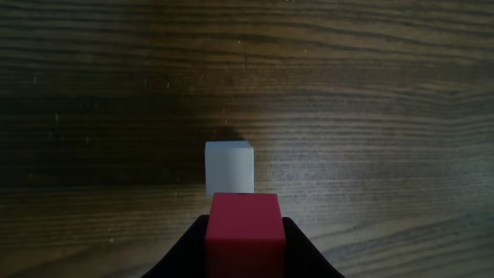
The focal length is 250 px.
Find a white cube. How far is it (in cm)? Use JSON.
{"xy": [229, 165], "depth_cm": 13.2}
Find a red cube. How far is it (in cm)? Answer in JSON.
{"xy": [245, 220], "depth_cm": 8.5}
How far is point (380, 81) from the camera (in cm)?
16.5
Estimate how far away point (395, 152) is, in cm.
17.3
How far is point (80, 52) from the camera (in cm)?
13.9
